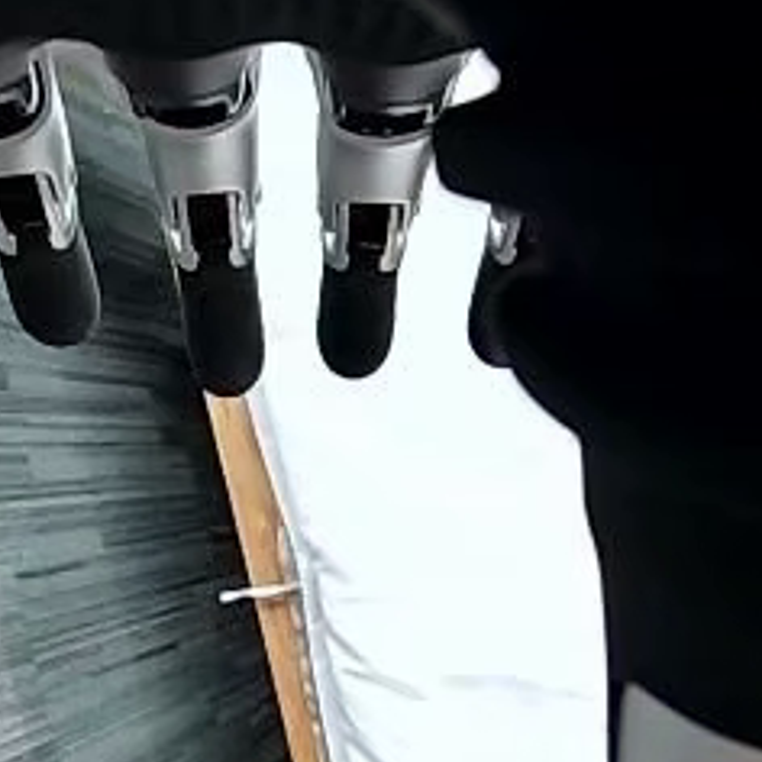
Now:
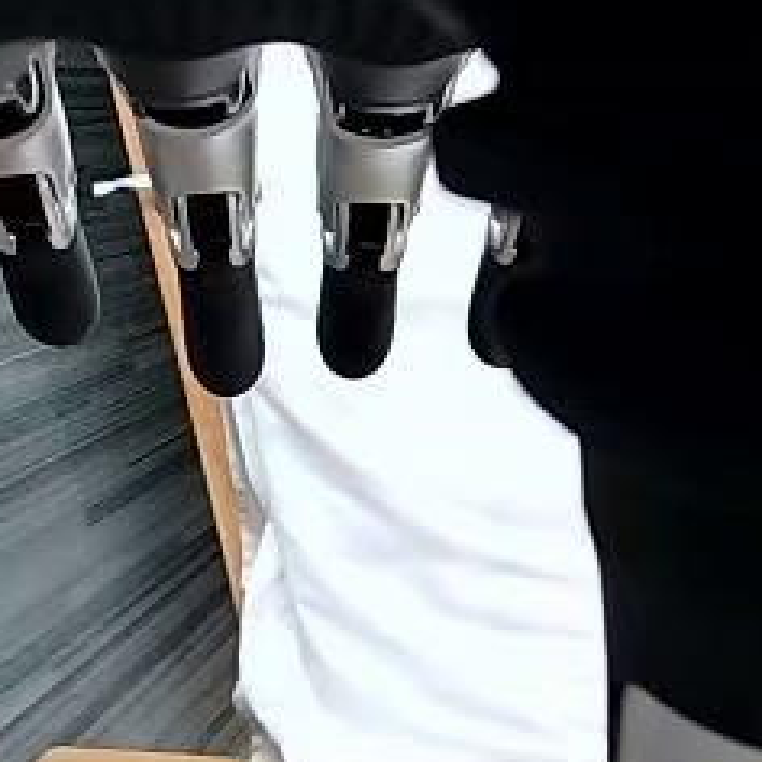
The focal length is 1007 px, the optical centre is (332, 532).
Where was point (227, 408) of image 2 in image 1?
[324, 753]
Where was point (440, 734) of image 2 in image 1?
out of view
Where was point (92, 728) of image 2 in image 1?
out of view
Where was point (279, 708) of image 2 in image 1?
out of view
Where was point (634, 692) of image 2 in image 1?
on the gripper
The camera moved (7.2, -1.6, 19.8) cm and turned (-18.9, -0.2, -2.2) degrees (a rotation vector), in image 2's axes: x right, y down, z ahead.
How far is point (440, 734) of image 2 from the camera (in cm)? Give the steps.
In image 1: out of view, so can't triangulate
Depth by eye ≈ 71.9 cm
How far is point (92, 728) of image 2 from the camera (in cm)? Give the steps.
In image 1: out of view, so can't triangulate
Depth by eye ≈ 101.9 cm
